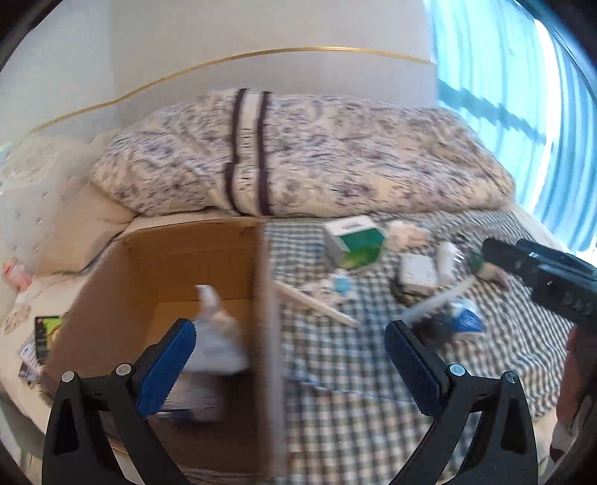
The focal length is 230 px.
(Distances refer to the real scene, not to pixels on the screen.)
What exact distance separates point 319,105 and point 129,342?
0.90 m

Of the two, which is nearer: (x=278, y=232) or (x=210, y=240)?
(x=210, y=240)

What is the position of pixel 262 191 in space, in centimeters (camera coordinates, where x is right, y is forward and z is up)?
(-6.7, 53.4, 15.1)

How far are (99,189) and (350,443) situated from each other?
969 millimetres

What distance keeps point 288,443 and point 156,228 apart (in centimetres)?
31.9

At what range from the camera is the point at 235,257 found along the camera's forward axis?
1.023ft

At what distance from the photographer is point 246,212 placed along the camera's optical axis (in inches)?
22.55

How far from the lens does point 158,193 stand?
0.58 metres

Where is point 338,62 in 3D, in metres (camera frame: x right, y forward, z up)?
(0.263, 0.891, 1.040)

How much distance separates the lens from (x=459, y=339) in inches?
10.09

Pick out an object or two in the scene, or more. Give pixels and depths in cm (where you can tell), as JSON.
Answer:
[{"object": "flowered duvet", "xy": [298, 156], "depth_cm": 66.9}, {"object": "brown cardboard box", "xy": [156, 268], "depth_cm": 31.6}, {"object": "white plastic bag", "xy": [218, 335]}, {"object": "bright window", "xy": [522, 112]}, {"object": "padded headboard", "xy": [25, 194]}]

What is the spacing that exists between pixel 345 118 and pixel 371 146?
0.17 m

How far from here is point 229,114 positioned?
2.240ft

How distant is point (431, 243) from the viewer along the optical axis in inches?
16.95

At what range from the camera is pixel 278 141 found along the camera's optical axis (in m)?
0.70

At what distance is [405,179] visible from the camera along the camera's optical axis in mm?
515

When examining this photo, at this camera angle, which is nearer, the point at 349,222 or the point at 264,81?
the point at 349,222

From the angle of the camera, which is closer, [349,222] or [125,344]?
[125,344]
